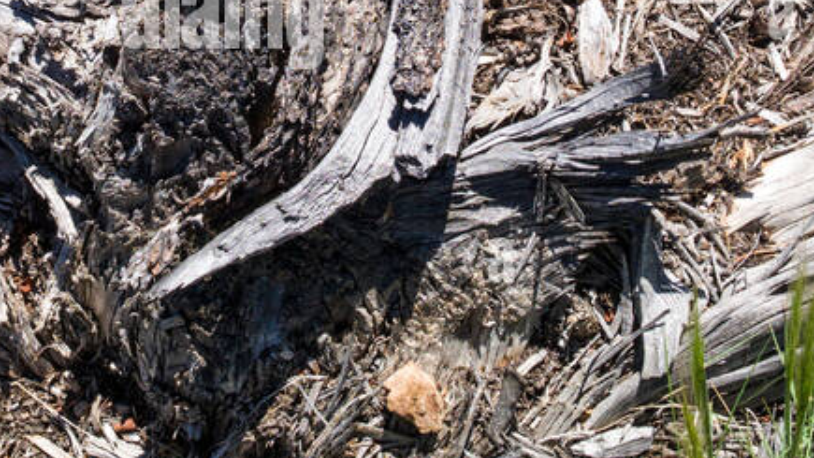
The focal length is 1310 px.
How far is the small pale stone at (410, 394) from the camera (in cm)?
209.4
